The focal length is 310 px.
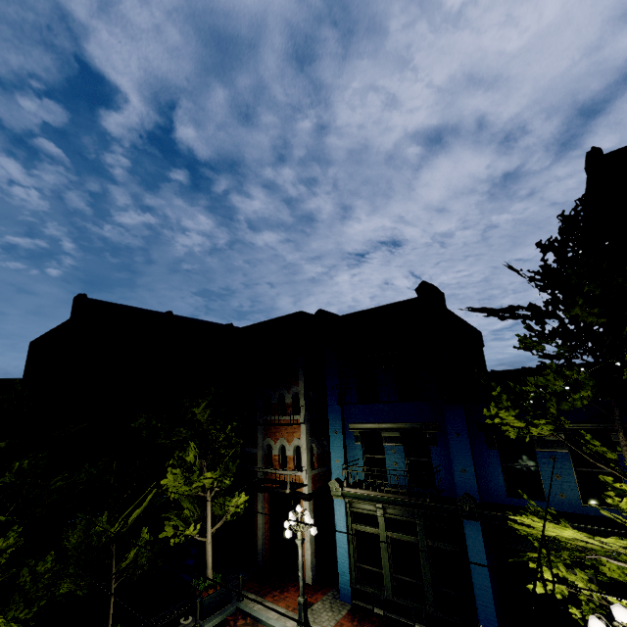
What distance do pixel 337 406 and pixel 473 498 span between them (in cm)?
583

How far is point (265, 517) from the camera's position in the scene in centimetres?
1555

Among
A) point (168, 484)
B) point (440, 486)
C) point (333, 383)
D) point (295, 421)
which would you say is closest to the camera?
point (440, 486)

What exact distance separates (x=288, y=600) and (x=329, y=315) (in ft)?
37.5

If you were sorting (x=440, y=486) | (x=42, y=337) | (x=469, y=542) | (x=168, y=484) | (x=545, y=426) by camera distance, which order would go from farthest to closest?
(x=42, y=337)
(x=168, y=484)
(x=440, y=486)
(x=469, y=542)
(x=545, y=426)

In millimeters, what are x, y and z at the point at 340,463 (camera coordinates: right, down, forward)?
(1131, 6311, 13156)

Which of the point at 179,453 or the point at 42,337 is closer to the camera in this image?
the point at 179,453

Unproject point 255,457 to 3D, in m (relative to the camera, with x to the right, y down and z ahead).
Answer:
(-3.11, 7.65, 16.70)

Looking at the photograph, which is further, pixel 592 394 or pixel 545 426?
pixel 592 394

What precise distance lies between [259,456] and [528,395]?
13.2 meters

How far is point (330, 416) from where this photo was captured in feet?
45.5

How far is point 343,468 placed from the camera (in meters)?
12.0

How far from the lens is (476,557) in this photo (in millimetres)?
9648

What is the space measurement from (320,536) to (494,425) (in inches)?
388

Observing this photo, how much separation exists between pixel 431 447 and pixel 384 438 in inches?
71.0

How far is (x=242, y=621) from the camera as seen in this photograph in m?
11.3

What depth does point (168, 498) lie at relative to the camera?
1747 cm

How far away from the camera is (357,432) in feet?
42.9

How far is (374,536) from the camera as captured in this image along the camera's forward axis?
12.0 meters

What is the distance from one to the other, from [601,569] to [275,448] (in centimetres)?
1238

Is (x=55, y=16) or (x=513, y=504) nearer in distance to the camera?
(x=513, y=504)

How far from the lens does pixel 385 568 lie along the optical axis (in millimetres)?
11367

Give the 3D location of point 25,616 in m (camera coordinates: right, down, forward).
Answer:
(-7.16, 7.55, 7.80)
